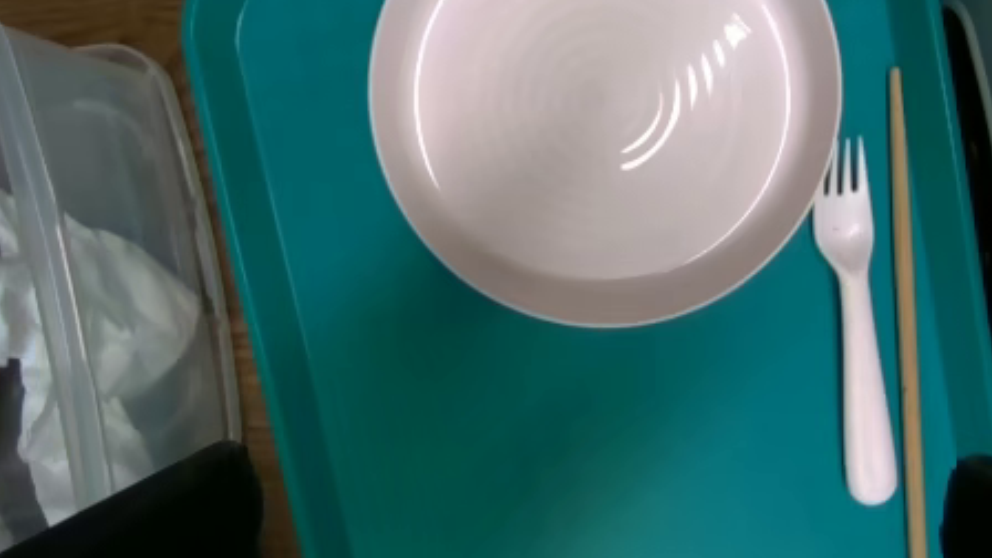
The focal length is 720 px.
Please report the left/right offset of the fork at (840,204) from the gripper.
Answer: 9.9 centimeters right
To grab the wooden stick at (915,488), do I steer left or right?
Answer: right
According to the camera on the gripper, do we move up or down to point at the wooden stick at (915,488)?
Answer: down
how much do we translate the arm in the plane normal to the approach direction to target the white plate at (605,52)
Answer: 0.1 centimeters right, 0.7 centimeters up
Distance the end effector must still advance to draw even with the white plate at (605,52)?
Answer: 22.7 centimeters
